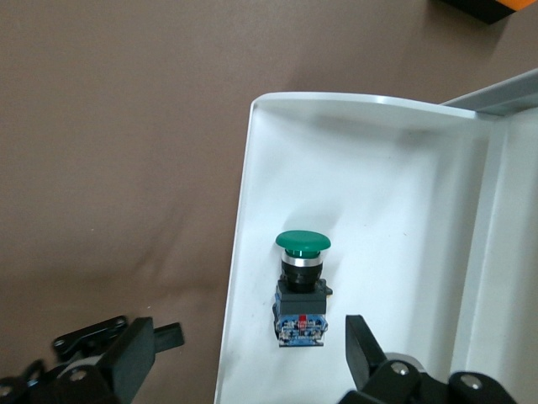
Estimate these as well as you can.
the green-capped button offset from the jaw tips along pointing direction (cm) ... 6
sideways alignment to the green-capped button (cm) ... right by 3
